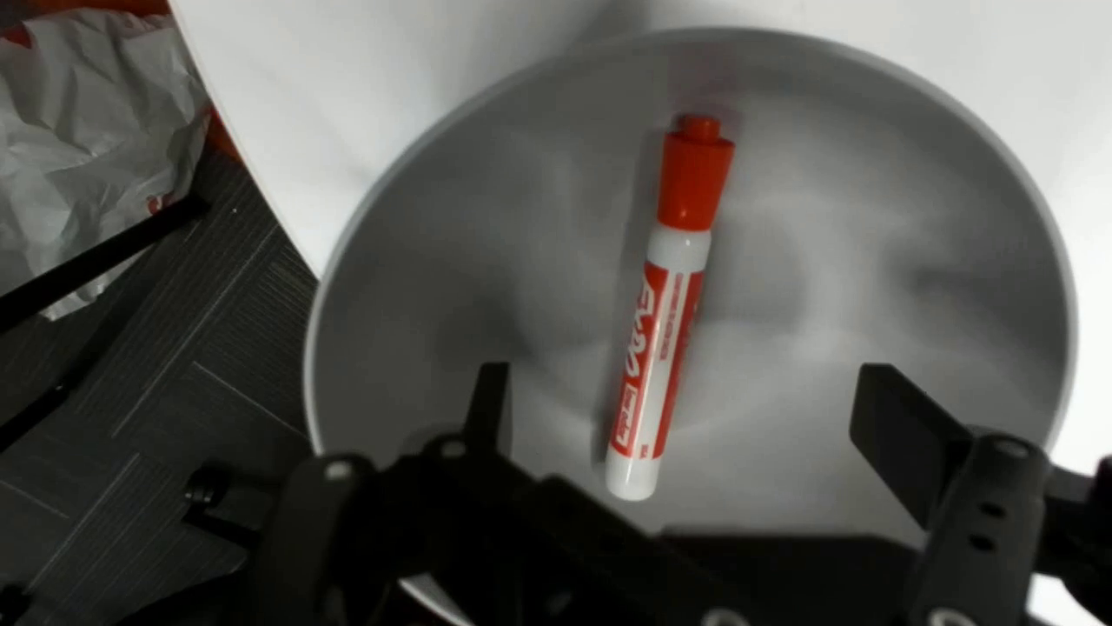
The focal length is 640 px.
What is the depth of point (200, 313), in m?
1.030
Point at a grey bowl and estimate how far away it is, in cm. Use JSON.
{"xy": [433, 262], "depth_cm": 15.4}
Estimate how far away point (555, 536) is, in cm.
8.5
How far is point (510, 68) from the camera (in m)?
0.171
